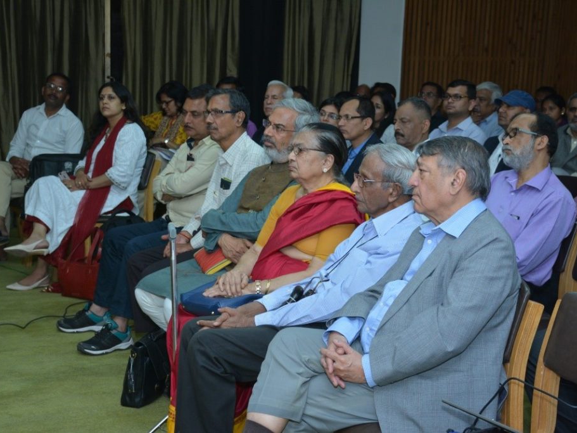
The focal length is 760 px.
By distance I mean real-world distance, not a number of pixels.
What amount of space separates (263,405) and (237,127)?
206 centimetres

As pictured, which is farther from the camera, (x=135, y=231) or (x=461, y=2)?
(x=461, y=2)

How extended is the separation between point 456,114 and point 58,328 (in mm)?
3244

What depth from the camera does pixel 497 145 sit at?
4.99 meters

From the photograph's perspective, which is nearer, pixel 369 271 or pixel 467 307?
pixel 467 307

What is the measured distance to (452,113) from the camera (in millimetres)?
5706

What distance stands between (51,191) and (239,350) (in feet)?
9.53

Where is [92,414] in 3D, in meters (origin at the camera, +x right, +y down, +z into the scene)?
(-0.83, 0.84, 3.20)

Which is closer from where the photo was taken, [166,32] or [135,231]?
[135,231]

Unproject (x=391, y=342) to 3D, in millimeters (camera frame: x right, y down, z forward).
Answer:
(302, 371, 2236)

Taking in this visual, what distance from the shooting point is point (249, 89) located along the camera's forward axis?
7.72m

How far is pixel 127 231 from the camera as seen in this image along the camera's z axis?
4.31 m

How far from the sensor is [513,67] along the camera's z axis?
7971mm

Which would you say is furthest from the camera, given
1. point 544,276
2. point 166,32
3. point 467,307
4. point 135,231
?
point 166,32

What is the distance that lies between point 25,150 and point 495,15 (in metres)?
4.88

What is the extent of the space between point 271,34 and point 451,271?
233 inches

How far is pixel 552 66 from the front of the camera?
7.94m

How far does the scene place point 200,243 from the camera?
396cm

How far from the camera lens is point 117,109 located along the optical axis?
5044mm

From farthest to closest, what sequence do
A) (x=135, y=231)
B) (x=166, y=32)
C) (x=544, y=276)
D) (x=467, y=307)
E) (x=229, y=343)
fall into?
(x=166, y=32) > (x=135, y=231) > (x=544, y=276) > (x=229, y=343) > (x=467, y=307)

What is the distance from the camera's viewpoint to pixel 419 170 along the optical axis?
7.80 ft

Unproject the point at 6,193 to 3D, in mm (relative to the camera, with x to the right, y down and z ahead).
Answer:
(-2198, -182, 5862)

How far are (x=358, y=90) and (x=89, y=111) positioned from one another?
259cm
